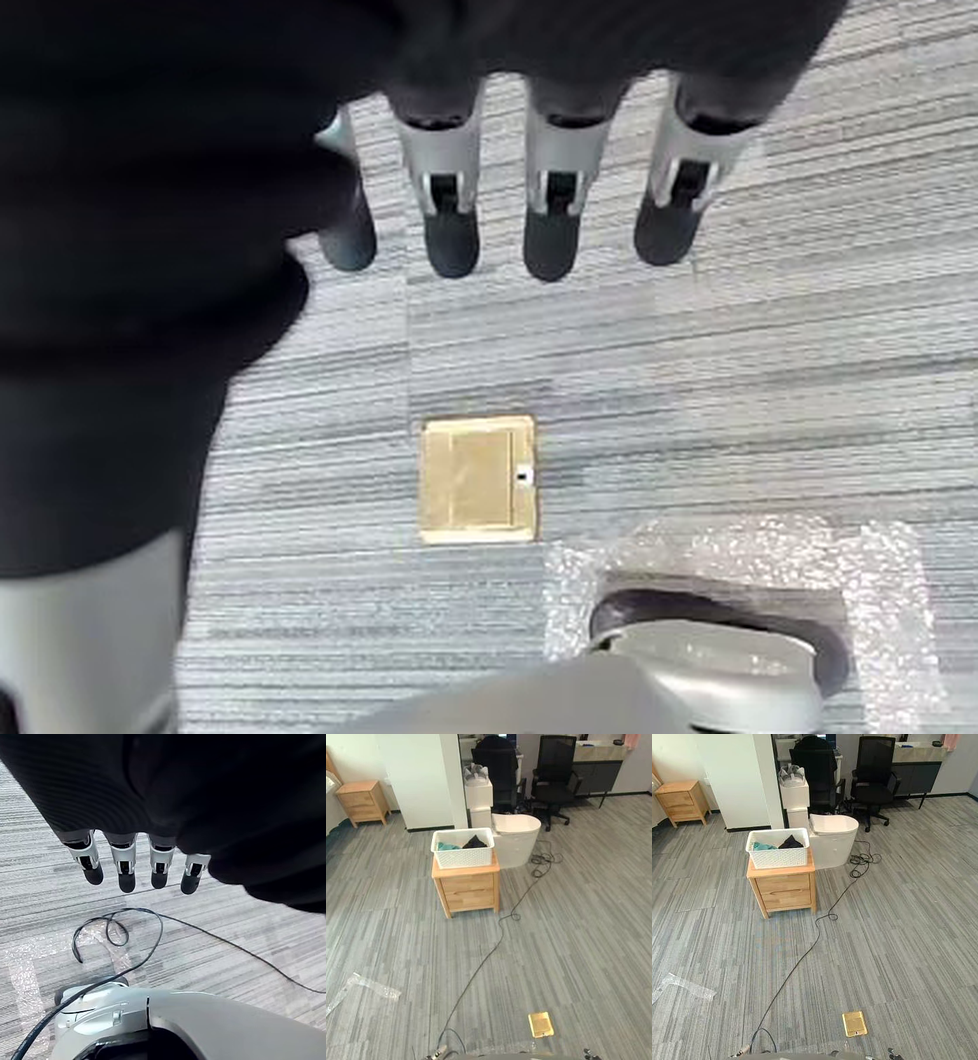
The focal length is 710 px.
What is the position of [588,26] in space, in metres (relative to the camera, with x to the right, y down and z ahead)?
(0.011, -0.036, 0.074)

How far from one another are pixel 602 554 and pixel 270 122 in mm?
595

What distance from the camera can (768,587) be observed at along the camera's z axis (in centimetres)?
56.6

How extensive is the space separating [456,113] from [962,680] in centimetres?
58.1

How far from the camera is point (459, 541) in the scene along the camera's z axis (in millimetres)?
654

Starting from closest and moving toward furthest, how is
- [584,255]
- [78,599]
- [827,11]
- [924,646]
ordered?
1. [827,11]
2. [78,599]
3. [924,646]
4. [584,255]

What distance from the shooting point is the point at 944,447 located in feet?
1.81

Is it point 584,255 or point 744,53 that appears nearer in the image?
point 744,53

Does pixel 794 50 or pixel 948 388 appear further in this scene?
pixel 948 388

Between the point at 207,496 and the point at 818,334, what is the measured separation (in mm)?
614

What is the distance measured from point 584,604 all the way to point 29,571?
0.56m

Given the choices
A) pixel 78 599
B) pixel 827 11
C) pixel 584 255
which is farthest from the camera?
pixel 584 255

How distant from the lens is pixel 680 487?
1.984 feet

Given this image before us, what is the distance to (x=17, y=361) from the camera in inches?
2.15

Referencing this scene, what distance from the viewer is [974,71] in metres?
0.60

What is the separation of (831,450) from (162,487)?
1.954 ft

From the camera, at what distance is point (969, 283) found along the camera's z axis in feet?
1.86

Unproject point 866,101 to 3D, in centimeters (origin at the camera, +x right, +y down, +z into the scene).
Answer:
(35.1, -24.6, 62.8)

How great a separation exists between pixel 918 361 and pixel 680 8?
0.60 metres

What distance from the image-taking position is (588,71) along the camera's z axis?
0.274 feet

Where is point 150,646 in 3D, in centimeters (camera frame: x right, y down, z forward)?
(-5.3, 4.4, 11.7)

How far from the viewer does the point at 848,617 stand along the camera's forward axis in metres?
0.55

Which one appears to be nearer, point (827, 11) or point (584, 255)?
point (827, 11)
